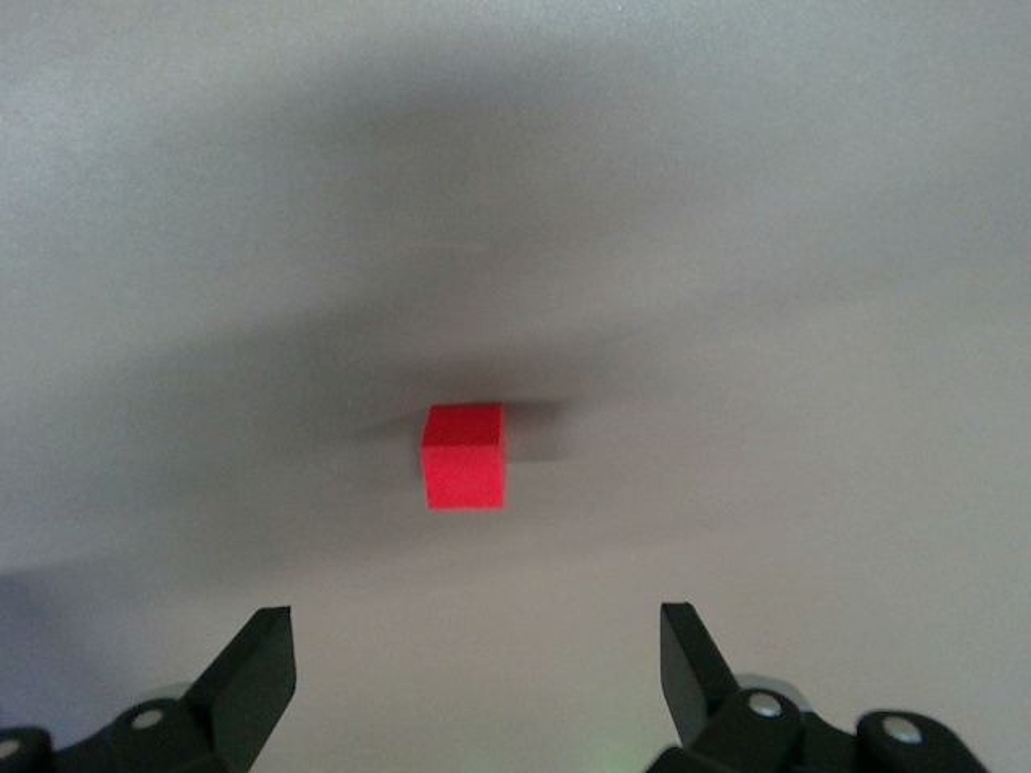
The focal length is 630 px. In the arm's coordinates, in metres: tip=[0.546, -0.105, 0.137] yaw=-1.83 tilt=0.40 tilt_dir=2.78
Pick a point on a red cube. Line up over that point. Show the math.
Red cube: at (463, 435)
Going straight down, the gripper lands at: (505, 368)
Error right in the image ≈ -0.018 m
Error up in the image ≈ -0.021 m
Image right, in the arm's axes = (cos(yaw), sin(yaw)) = (cos(-1.83), sin(-1.83)) = (-0.256, -0.967)
Image up, in the arm's axes = (-sin(yaw), cos(yaw)) = (0.967, -0.256)
Move = error right × image right + error up × image up = -0.018 × (-0.256, -0.967) + (-0.021) × (0.967, -0.256) = (-0.016, 0.023) m
Goal = tip + move = (0.546, -0.105) + (-0.016, 0.023) = (0.530, -0.082) m
Distance to move = √((-0.016)² + 0.023²) = 0.028 m
Already lined up (within 0.02 m)? 0.028 ≥ 0.02, so no
